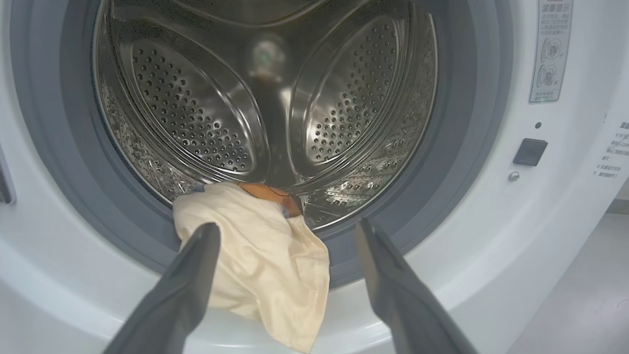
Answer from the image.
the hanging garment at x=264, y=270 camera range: 0.27 m
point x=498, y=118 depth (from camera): 0.25 m
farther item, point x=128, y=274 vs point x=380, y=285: point x=128, y=274
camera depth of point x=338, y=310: 0.32 m
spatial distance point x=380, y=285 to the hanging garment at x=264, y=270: 0.21 m
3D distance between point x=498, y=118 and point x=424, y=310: 0.23 m
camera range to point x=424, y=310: 0.07 m
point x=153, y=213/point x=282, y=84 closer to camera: point x=153, y=213
